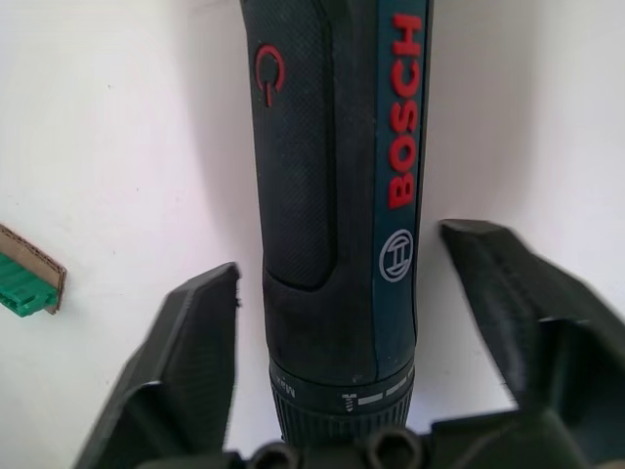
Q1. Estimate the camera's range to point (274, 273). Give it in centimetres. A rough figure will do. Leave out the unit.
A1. 9

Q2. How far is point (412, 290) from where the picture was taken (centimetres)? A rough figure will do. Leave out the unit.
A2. 9

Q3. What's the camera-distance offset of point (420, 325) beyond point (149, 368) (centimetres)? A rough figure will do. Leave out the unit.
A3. 4

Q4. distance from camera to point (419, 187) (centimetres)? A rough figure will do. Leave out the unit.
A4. 8

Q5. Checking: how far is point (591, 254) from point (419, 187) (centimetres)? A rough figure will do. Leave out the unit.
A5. 5

